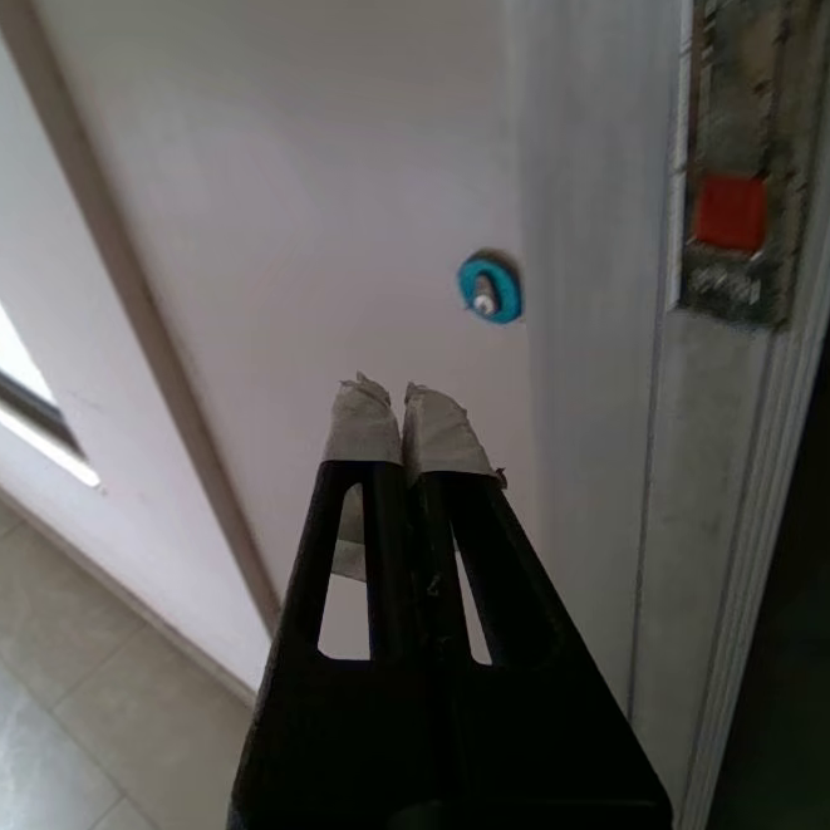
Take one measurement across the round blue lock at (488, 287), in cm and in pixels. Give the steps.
True size: about 4.9 cm
Endpoints: (484, 250), (493, 322)
Apparent size = sqrt((493 - 484)^2 + (322 - 250)^2) = 73 px
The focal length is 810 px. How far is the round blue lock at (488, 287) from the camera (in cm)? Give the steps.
Distance = focal length * true size / apparent size = 810 * 4.9 / 73 = 54.4 cm
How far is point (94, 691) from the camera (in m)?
1.81
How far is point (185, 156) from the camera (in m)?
0.67
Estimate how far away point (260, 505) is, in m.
1.03
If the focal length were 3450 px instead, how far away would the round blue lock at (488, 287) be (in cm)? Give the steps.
Distance = focal length * true size / apparent size = 3450 * 4.9 / 73 = 231.6 cm
